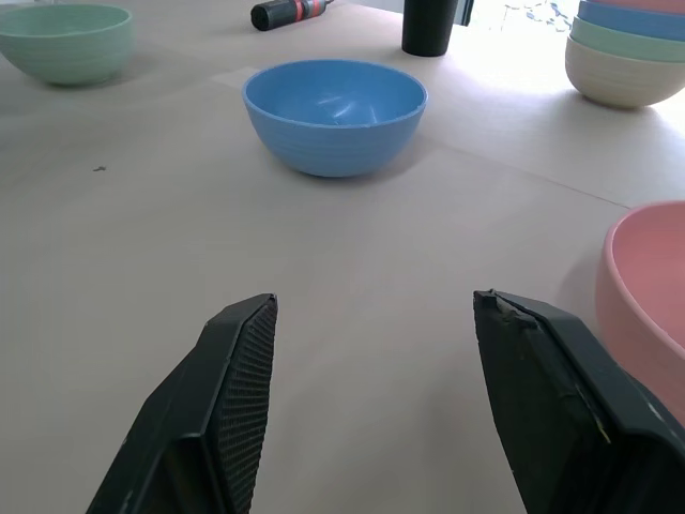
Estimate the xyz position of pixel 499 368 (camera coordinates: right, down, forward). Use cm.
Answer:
(3.2, 2.2, 8.4)

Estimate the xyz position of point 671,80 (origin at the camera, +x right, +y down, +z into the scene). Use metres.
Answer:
(0.315, -0.167, 0.392)

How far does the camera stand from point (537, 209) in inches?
11.14

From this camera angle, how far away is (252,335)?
3.10 inches

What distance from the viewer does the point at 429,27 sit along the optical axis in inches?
20.30

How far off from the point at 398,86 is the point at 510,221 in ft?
0.463

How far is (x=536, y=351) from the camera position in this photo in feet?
0.226

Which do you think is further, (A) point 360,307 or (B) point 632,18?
(B) point 632,18

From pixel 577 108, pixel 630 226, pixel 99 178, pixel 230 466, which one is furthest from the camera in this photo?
pixel 577 108

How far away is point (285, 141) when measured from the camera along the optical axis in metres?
0.272

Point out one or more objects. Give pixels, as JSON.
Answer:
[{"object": "pink bowl", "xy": [649, 287]}]

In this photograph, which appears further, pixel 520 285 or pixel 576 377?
pixel 520 285

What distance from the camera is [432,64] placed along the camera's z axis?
0.507 m

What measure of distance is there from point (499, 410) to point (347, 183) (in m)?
0.226

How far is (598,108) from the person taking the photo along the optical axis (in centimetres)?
43.2

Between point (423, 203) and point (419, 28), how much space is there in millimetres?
346

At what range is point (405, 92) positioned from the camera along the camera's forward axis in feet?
1.068

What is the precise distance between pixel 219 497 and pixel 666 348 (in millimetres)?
142
